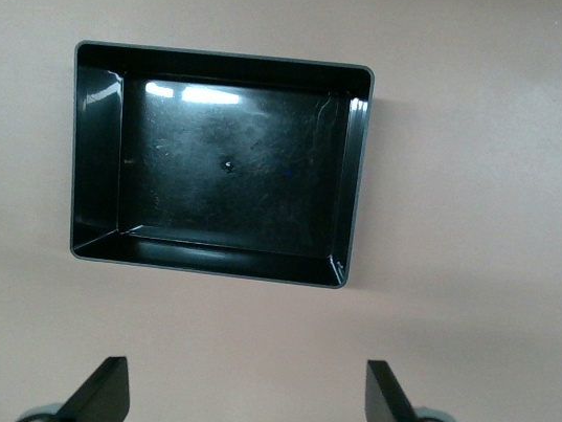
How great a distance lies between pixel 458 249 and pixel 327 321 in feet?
0.669

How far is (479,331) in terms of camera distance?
554mm

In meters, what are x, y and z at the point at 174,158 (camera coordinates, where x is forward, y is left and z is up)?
(0.548, 0.144, 0.070)

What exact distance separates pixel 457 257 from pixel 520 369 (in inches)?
7.36

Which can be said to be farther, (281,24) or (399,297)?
(399,297)

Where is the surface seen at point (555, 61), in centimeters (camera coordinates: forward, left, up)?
(50.4, -33.9, 18.5)

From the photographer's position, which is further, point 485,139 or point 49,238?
point 49,238

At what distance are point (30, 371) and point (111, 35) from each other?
50.7cm

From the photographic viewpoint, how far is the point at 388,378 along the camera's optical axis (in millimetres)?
131

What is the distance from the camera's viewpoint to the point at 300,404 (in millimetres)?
584

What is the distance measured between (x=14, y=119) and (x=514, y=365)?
2.542 ft

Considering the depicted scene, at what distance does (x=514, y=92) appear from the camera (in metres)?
0.512

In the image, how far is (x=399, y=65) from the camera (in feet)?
1.695

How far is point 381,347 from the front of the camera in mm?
565

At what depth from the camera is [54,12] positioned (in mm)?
534

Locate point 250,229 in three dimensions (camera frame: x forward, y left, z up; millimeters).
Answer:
(554, 41, -26)

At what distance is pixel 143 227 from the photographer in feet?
1.843

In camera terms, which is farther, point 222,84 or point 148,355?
point 148,355

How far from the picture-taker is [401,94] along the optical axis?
52.1 cm

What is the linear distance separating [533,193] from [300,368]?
39.3cm

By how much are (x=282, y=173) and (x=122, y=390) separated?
420mm
